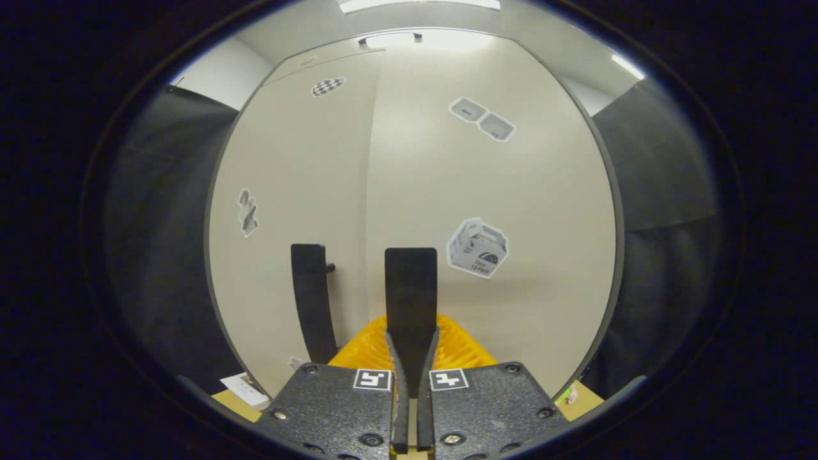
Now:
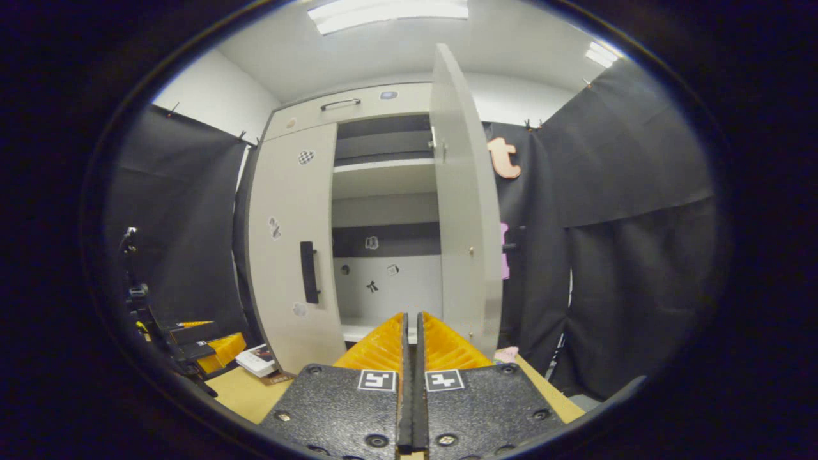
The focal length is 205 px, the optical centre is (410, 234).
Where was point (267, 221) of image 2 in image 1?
[237, 199]
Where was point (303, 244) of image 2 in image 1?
[302, 251]
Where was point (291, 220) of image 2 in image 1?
[283, 193]
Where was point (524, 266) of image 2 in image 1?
hidden
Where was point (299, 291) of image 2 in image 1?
[301, 342]
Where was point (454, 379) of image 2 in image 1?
on the gripper
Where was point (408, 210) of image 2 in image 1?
hidden
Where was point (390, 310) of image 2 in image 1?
hidden
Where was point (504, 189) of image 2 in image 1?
hidden
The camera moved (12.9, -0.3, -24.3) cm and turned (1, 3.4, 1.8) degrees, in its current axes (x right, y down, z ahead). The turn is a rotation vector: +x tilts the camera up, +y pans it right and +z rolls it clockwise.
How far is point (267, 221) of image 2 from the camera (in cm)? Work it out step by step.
Same point in image 1: (237, 199)
Lens distortion: too large to triangulate
Depth ≈ 41.5 cm
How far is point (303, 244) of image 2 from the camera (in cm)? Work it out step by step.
Same point in image 1: (302, 251)
Lens distortion: too large to triangulate
Depth ≈ 37.2 cm
